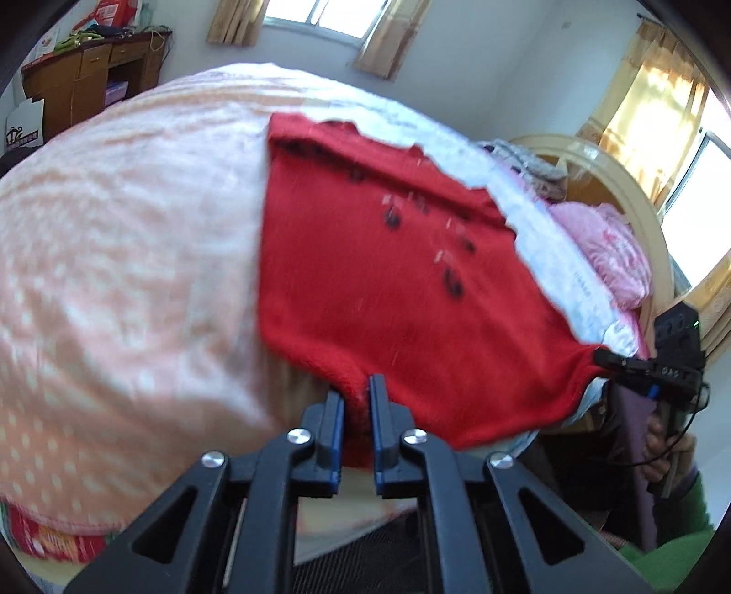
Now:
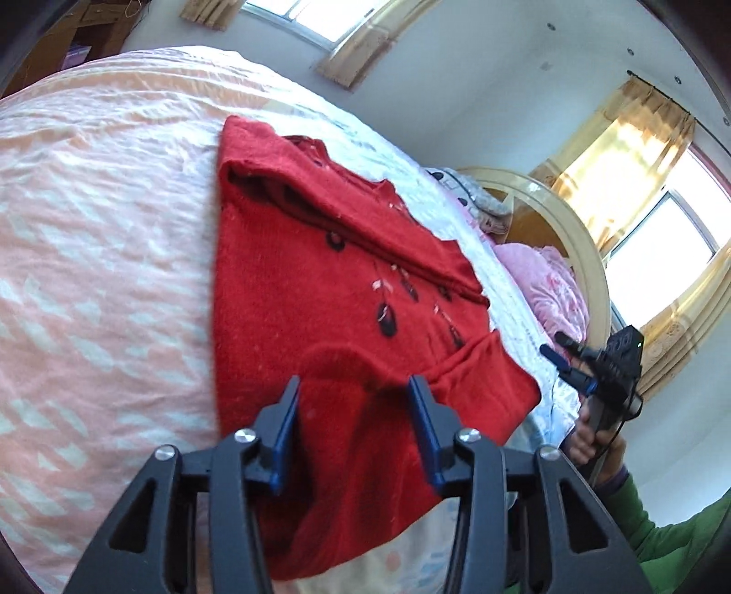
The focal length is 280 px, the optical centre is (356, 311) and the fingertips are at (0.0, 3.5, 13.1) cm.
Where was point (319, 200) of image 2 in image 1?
[338, 150]
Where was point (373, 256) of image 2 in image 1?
[389, 186]
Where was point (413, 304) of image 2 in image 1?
[422, 216]
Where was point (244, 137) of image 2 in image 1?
[284, 123]
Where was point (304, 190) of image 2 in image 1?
[327, 146]
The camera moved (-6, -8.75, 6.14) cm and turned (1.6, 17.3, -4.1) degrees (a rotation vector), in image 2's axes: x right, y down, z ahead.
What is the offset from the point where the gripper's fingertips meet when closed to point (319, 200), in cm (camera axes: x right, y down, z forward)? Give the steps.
Same point in image 1: (338, 150)
Lens distortion: large, but it has little effect on this depth
With the camera's turn undone = (338, 150) rotated by (-1.6, -17.3, 4.1) degrees = (262, 147)
Shift in x = 262 − 319 = -57 px
Pixels from centre = 262 − 356 = -94 px
Depth = (focal length × move right − pixels from centre × move ahead) / shift = (280 × (-6) − (-94) × 6.14) / (-57) = (-1680 − (-577.16)) / (-57) = -1102.84 / (-57) = 19.3 cm
Right of the camera ≈ -2.7 cm
Down from the camera ≈ -8.1 cm
From the fingertips = (right, down, depth) − fingertips = (-2.7, -8.1, 19.3) − (0.0, 3.5, 13.1) = (-2.7, -11.6, 6.2) cm
Is that point where the fingertips would close? no
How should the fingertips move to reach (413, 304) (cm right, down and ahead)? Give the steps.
Same point in image 1: (422, 216)
Lens distortion: too large to triangulate
Depth by eye ≈ 24.2 cm
Right of the camera = (x − centre x) × depth / focal length = (413 − 356) × 24.2 / 280 = 4.9 cm
Down from the camera = (y − centre y) × depth / focal length = (304 − 311) × 24.2 / 280 = -0.6 cm
From the fingertips = (right, down, depth) − fingertips = (4.9, -0.6, 24.2) − (0.0, 3.5, 13.1) = (4.9, -4.1, 11.1) cm
Is that point where the fingertips would close? no
